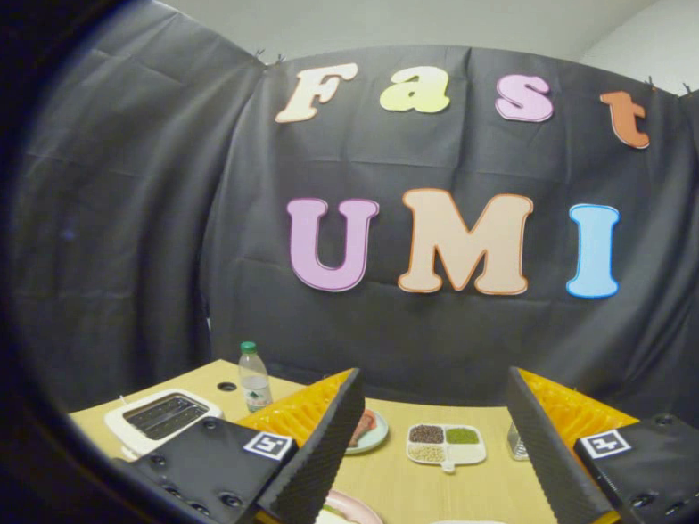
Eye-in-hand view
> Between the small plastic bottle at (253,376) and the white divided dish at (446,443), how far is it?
41.9 cm.
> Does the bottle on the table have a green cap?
Yes, it does.
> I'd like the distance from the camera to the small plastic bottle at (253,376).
53.4 cm.
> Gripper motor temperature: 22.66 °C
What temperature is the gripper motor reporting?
22.66 °C
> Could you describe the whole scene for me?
Two black and orange gripper fingers reach over a light wooden table holding a bottle, some dishes and a white item with a dark top. Behind it hangs a black cloth with large colourful letters spelling "Fast UMI".
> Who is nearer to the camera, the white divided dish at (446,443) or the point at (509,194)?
The white divided dish at (446,443).
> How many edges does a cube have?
Twelve edges
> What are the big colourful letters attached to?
The letters are on a black cloth hanging behind the table.
